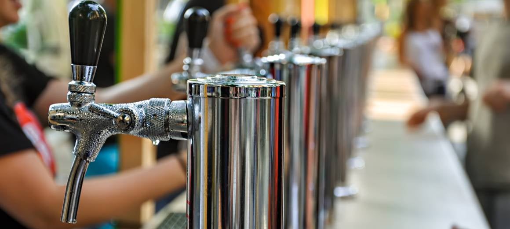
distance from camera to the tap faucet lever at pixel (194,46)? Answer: around 45.0 inches
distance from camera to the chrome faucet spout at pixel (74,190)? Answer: around 36.0 inches
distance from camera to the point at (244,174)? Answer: around 35.8 inches
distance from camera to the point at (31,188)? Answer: around 52.0 inches
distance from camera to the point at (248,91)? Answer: around 35.3 inches
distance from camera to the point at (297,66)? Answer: around 44.6 inches
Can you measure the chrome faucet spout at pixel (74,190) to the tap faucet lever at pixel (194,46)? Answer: around 12.0 inches
